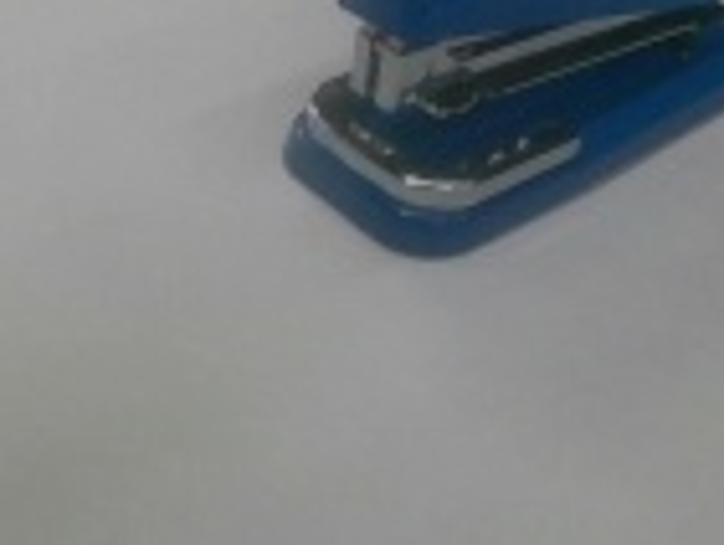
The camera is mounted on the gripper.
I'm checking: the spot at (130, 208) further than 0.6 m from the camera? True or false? False.
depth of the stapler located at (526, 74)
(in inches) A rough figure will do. 11 in.
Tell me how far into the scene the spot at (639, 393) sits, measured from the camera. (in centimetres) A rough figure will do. 23 cm.
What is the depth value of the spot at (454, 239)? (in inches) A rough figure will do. 10 in.
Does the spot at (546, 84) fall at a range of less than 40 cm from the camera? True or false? True.
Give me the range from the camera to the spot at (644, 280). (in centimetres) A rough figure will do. 26 cm.
